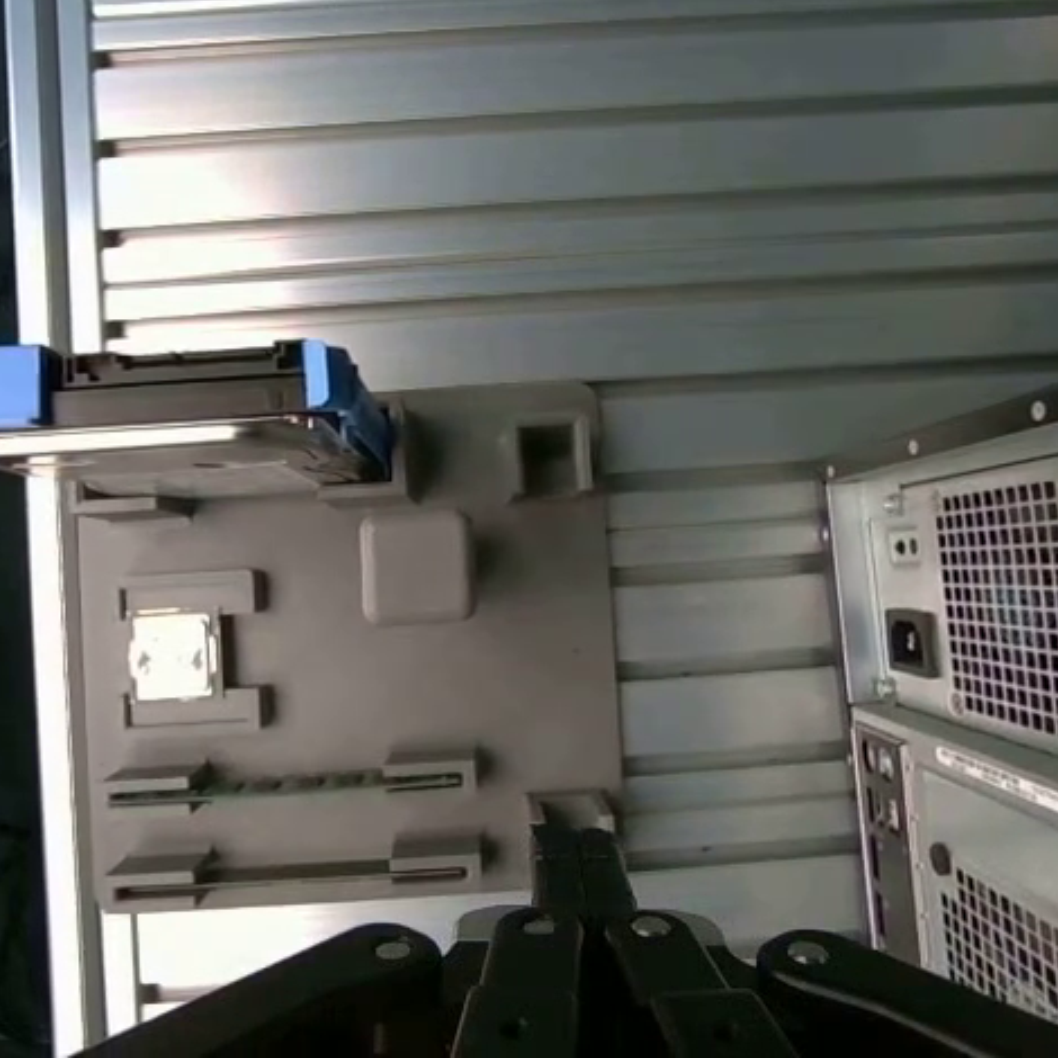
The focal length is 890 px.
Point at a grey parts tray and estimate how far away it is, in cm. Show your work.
Location: (343, 680)
Edge pixels: (83, 664), (611, 631)
Apparent size = sqrt((611 - 83)**2 + (664 - 631)**2) = 529 px
Actual size ~ 21.7 cm
Depth = focal length * actual size / apparent size = 890 * 21.7 / 529 = 36.5 cm
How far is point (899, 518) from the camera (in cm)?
33.7
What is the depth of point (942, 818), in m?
0.29
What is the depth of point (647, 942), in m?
0.11
